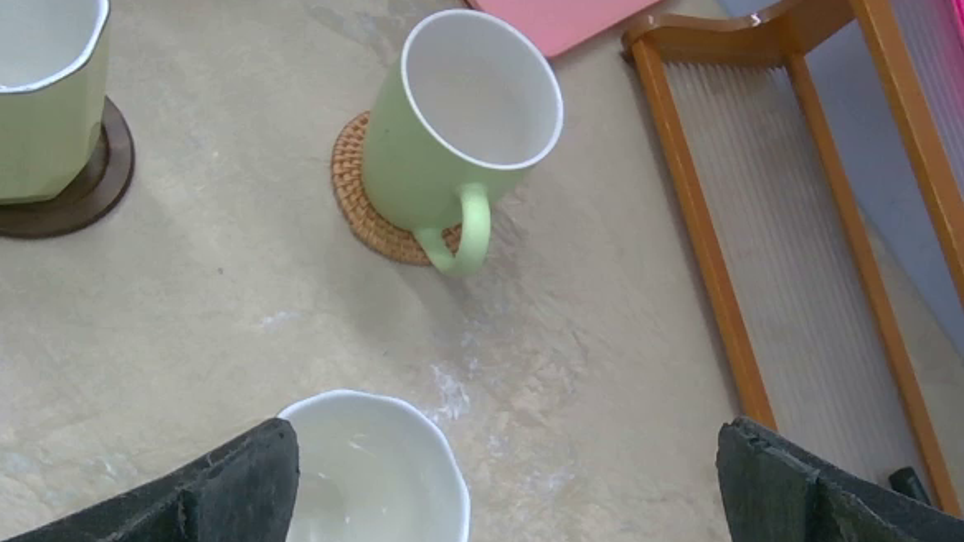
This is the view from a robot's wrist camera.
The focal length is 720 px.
> which way should the dark brown coaster at (42, 218) move sideways to be horizontally centered in the image? one word please.
right
> Taking the dark brown coaster at (42, 218) as reference, does the light green cup lie to the right or left of it in the picture?
right
> In the image, should the dark brown coaster at (42, 218) move up or down to reach the light green cup?
up
> Is the light green cup slimmer than 5 cm?
Nope
